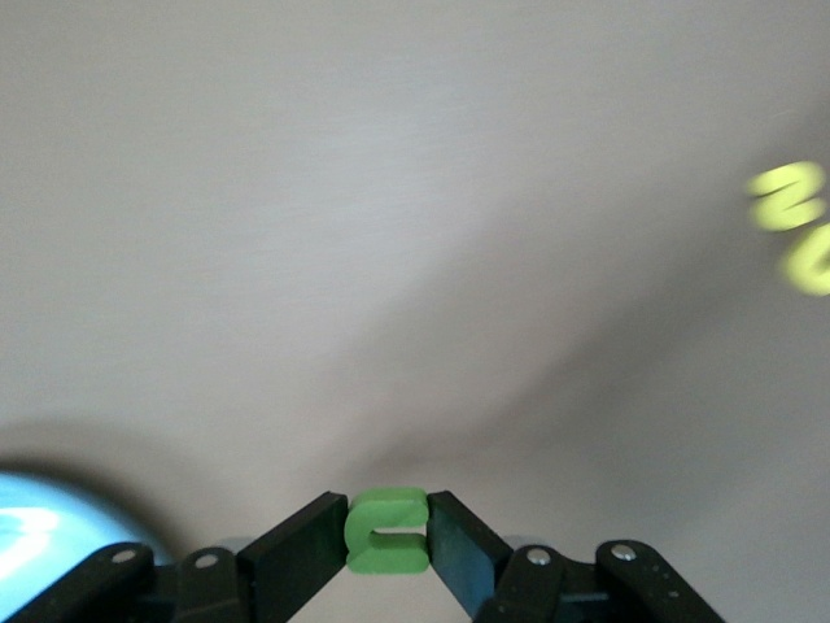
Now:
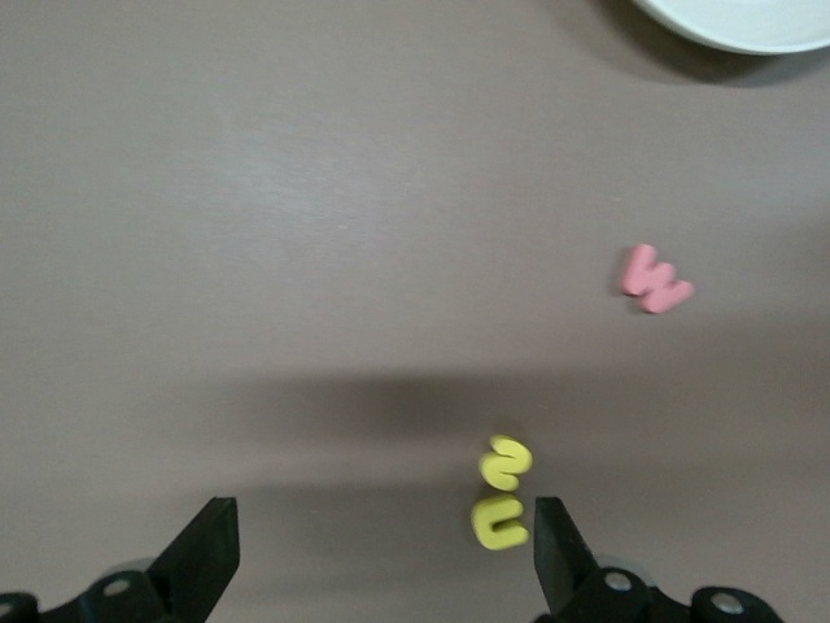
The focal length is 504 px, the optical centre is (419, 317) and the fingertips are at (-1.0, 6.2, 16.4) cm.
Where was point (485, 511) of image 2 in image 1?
[795, 258]
